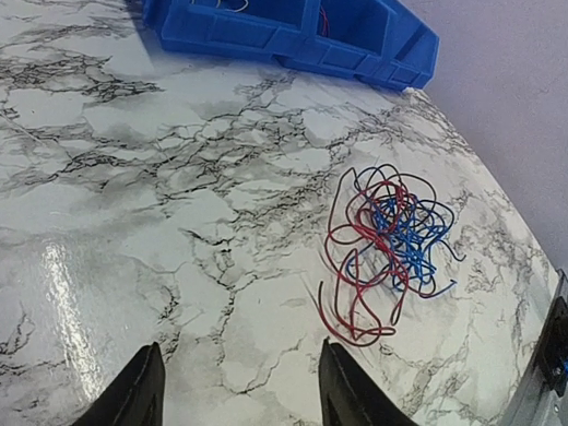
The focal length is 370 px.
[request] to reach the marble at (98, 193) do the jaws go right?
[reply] nope
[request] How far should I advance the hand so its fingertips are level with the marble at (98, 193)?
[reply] around 121 millimetres
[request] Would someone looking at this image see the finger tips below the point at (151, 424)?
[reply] nope
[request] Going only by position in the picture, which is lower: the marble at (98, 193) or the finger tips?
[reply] the finger tips
